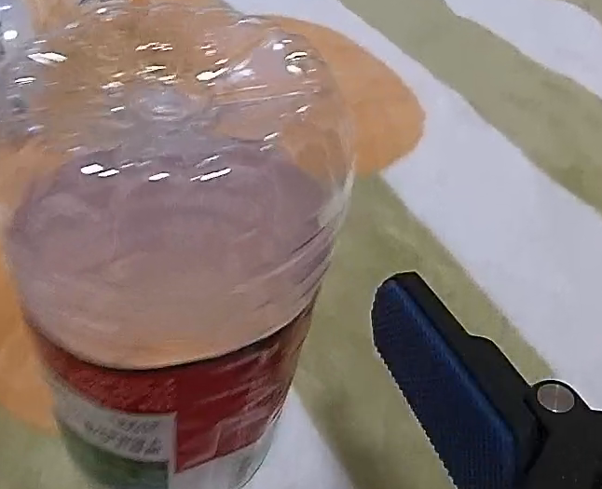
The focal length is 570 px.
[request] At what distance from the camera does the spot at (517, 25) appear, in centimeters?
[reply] About 31.1 cm from the camera.
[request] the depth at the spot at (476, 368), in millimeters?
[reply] About 87 mm from the camera.
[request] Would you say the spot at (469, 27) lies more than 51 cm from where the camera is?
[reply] no
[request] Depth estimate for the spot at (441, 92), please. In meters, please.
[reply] Roughly 0.262 m from the viewpoint.
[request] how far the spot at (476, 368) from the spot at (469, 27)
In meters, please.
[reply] It comes to 0.274 m.
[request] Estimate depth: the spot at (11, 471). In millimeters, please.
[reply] 132 mm or so.
